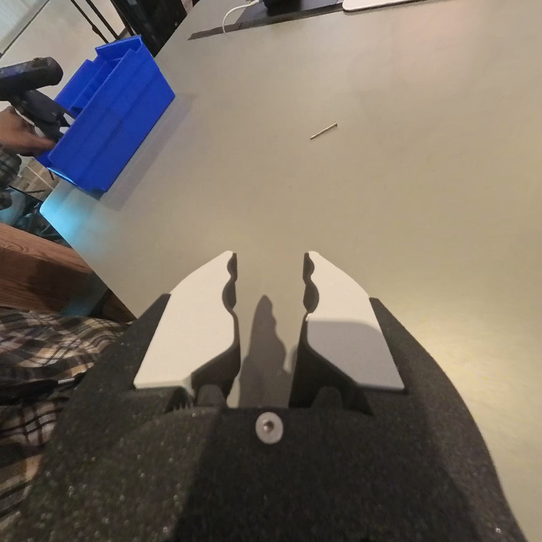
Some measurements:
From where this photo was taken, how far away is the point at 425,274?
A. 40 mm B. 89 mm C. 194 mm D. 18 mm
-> C
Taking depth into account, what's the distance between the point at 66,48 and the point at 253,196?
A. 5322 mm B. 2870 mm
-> A
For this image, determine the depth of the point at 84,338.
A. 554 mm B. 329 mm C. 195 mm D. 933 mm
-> B
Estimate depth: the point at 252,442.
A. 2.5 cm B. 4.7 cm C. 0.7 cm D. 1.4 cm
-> B
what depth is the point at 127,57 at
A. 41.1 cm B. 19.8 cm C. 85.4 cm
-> A
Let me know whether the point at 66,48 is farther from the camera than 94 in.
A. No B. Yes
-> B
